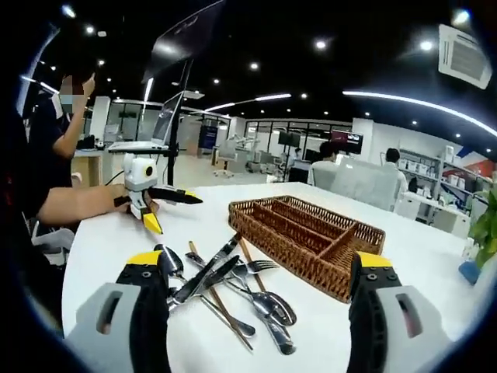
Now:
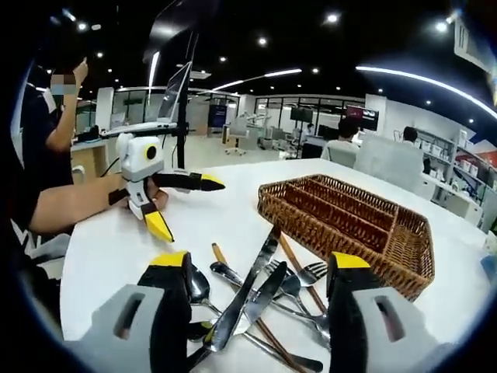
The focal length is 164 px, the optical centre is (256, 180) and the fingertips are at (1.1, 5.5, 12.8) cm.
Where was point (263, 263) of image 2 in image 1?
[223, 255]
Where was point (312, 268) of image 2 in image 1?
[259, 262]
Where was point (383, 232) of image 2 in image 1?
[328, 241]
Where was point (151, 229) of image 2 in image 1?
[146, 225]
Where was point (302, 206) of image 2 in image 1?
[265, 220]
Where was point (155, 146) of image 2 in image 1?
[152, 166]
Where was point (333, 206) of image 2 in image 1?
[288, 220]
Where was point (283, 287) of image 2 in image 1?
[234, 272]
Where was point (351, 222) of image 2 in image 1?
[302, 233]
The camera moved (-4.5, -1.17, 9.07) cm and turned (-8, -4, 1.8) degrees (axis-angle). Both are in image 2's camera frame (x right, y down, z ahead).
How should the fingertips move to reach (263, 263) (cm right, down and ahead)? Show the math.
In image 1: (223, 255)
Lens distortion: small
Corrected for the turn = (223, 255) rotated by (8, 4, -1.8) degrees = (238, 229)
Shift in y = 229 − 263 = -34 px
Pixels from centre = 229 − 180 = 49 px
Depth = (focal length × move down − pixels from centre × move ahead) / shift = (164 × (-1.17) − 49 × 9.07) / (-34) = (-191.88 − 444.43) / (-34) = -636.31 / (-34) = 18.7 cm
Right of the camera ≈ 0.9 cm
Down from the camera ≈ 10.4 cm
Offset = (right, down, depth) − fingertips = (0.9, 10.4, 18.7) − (1.1, 5.5, 12.8) = (-0.2, 4.9, 5.9) cm
Between the fingers? no
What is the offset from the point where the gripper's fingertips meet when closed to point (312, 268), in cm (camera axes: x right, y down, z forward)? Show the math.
In image 1: (259, 262)
Lens distortion: too large to triangulate
Depth by eye ≈ 18.2 cm
Right of the camera ≈ 7.2 cm
Down from the camera ≈ 11.4 cm
Offset = (right, down, depth) − fingertips = (7.2, 11.4, 18.2) − (1.1, 5.5, 12.8) = (6.1, 5.9, 5.4) cm
Between the fingers? no
